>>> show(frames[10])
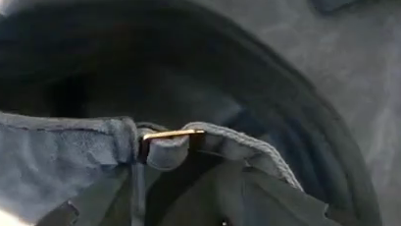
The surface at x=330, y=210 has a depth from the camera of 7.7 centimeters.
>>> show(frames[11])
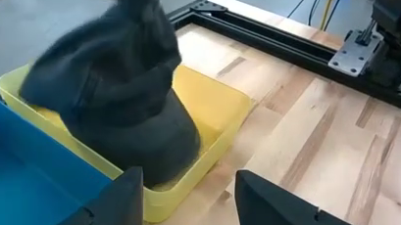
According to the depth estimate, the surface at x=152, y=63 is 27.6 centimeters from the camera.
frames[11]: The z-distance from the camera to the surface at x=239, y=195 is 10.1 centimeters.
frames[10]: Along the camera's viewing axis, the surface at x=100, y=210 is 6.8 centimeters out.
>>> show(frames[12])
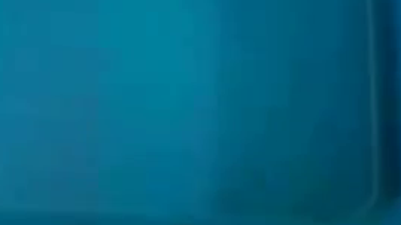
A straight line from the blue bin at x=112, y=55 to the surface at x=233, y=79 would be 5.6 centimeters long.
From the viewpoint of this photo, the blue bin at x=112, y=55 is 22.4 centimeters away.
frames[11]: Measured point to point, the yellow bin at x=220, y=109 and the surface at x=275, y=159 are 9.4 centimeters apart.
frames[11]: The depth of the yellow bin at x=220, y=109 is 41.4 centimeters.
